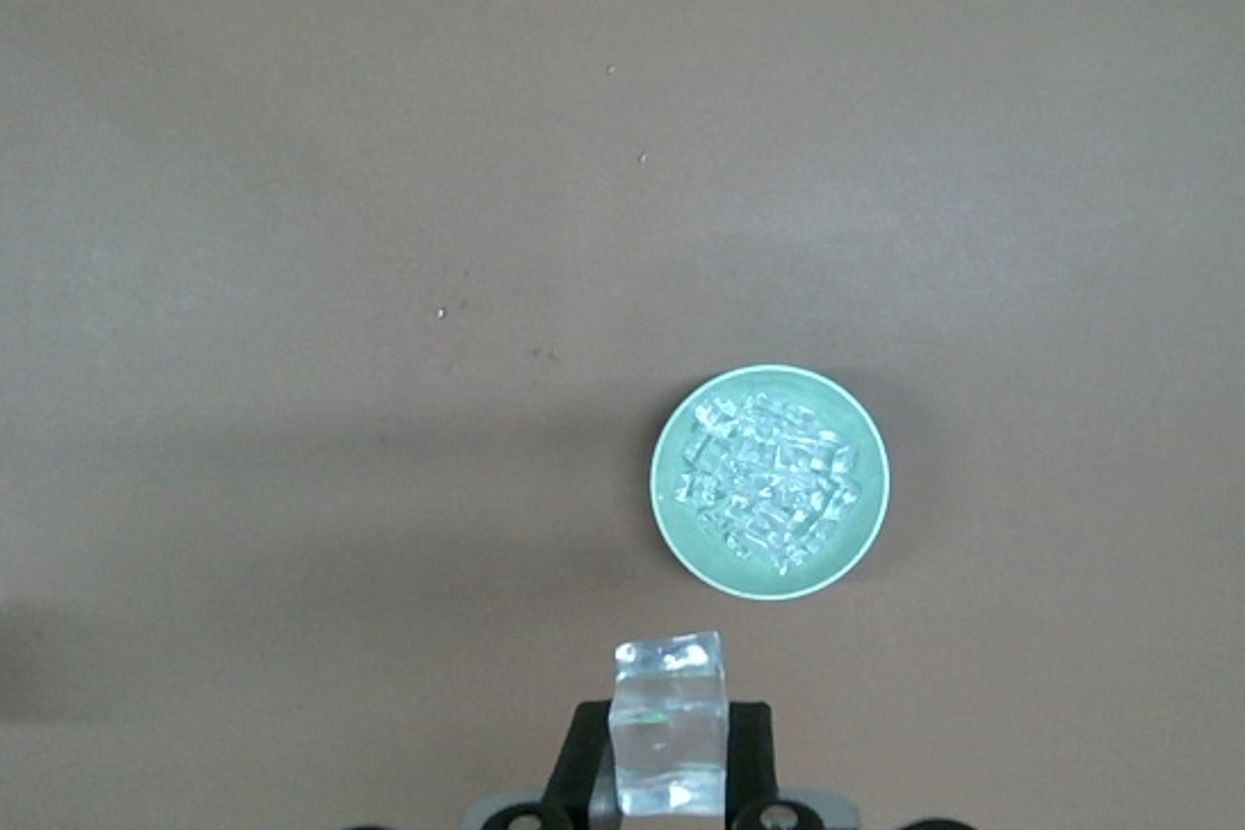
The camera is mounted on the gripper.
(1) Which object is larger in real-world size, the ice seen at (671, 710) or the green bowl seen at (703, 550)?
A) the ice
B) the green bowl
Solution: B) the green bowl
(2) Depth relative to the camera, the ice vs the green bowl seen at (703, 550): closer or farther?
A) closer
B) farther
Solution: A) closer
